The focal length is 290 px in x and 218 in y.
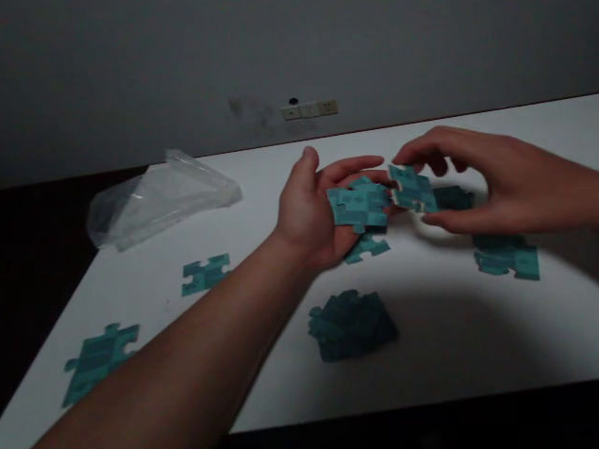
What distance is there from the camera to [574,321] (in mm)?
226

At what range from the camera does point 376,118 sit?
1.230m

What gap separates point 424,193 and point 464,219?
0.041 meters

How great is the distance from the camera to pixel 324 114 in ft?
4.018

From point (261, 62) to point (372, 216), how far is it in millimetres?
1170

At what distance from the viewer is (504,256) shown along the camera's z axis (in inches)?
10.69

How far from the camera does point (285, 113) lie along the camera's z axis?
4.030 ft

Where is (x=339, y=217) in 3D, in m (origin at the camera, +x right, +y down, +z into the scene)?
(0.040, -0.010, 0.284)

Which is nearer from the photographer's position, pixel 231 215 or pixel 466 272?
pixel 466 272

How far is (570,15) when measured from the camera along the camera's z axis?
864 millimetres

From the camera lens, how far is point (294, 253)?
0.257 meters

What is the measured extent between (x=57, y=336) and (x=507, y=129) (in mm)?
694

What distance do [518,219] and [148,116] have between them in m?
1.377

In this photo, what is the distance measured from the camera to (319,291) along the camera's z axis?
0.306 meters

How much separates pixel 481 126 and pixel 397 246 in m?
0.350

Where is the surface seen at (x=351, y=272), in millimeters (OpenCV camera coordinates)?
(55, 64, 312)

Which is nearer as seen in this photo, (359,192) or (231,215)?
(359,192)

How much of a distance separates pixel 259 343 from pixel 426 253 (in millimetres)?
185

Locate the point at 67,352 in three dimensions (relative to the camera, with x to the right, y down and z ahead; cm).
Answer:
(-21.7, 15.7, 35.0)

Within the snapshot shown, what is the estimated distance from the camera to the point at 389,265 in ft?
0.996
